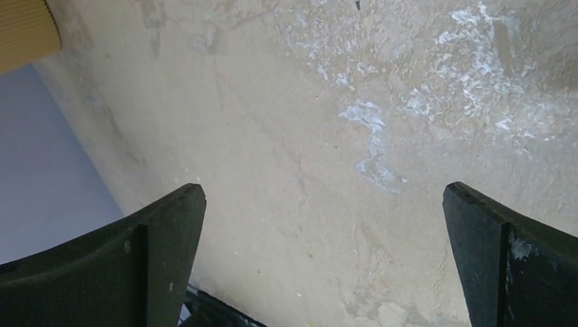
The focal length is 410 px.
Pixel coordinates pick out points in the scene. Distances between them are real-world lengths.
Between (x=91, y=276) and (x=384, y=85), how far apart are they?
0.162 m

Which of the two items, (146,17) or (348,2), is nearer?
(348,2)

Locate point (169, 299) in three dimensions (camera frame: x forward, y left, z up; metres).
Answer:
(0.121, 0.033, -0.038)

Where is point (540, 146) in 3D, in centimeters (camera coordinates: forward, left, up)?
(16.0, -10.4, 0.7)

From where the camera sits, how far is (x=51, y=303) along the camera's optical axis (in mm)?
72

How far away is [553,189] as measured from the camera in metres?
0.165

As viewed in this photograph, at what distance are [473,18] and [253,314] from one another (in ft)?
1.691

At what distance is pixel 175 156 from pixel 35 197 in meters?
0.489

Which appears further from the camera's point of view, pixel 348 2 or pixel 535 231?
pixel 348 2

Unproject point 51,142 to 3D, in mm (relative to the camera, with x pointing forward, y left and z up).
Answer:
(835, 458, 42)

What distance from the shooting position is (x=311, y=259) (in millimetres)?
366

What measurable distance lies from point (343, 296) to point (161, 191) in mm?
339

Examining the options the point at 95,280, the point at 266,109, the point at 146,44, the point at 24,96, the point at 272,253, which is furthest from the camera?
the point at 24,96

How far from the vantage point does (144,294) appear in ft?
0.344

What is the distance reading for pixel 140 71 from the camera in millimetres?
431

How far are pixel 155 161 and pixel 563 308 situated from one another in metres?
0.526

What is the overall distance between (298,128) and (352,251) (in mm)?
102

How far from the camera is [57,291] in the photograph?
0.073 m

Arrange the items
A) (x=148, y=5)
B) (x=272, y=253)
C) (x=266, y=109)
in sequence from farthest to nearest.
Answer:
(x=272, y=253) > (x=148, y=5) > (x=266, y=109)

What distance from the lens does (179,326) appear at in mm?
712

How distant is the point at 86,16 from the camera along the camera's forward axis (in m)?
0.467

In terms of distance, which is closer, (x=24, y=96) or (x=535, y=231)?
(x=535, y=231)

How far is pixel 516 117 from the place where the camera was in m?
0.162
